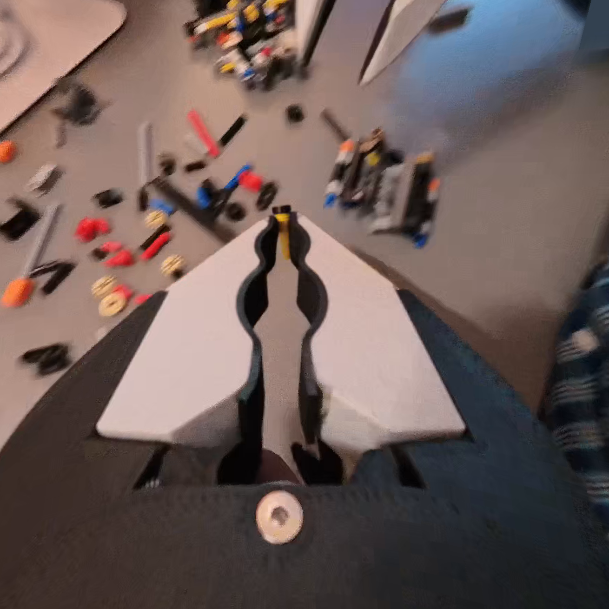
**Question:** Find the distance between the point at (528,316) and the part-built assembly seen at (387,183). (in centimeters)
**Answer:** 11.2

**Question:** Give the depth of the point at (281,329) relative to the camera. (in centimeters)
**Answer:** 21.6

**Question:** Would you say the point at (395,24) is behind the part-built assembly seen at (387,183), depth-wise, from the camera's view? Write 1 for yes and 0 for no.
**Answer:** 0

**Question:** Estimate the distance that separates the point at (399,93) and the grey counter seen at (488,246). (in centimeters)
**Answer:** 14.0

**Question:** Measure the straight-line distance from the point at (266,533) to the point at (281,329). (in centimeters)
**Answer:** 16.4

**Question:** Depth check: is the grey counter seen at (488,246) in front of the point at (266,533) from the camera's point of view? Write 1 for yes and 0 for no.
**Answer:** 0

